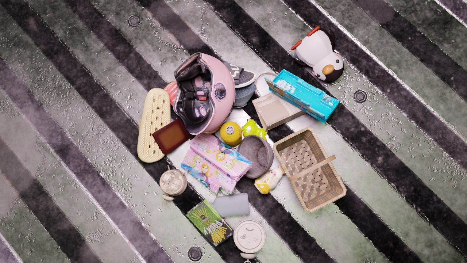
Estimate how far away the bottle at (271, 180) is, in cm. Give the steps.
Endpoints: (257, 189), (284, 172)
Physical span ≈ 10.7 cm
Span in the image = sqrt((284 - 257)^2 + (189 - 172)^2) = 32 px
Focal length ≈ 330 px
Distance = focal length * physical span / span in the image = 330 * 10.7 / 32 = 110.3 cm
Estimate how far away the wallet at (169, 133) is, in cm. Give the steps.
Endpoints: (157, 145), (185, 127)
Physical span ≈ 11.4 cm
Span in the image = sqrt((185 - 157)^2 + (145 - 127)^2) = 33 px
Distance = focal length * physical span / span in the image = 330 * 11.4 / 33 = 114.0 cm
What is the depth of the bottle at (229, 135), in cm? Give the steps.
Endpoints: (231, 121), (231, 146)
Physical span ≈ 8.4 cm
Span in the image = 146 - 121 = 25 px
Distance = focal length * physical span / span in the image = 330 * 8.4 / 25 = 110.9 cm
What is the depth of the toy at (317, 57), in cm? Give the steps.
Endpoints: (305, 36), (339, 77)
Physical span ≈ 18.7 cm
Span in the image = sqrt((339 - 305)^2 + (77 - 36)^2) = 53 px
Distance = focal length * physical span / span in the image = 330 * 18.7 / 53 = 116.4 cm
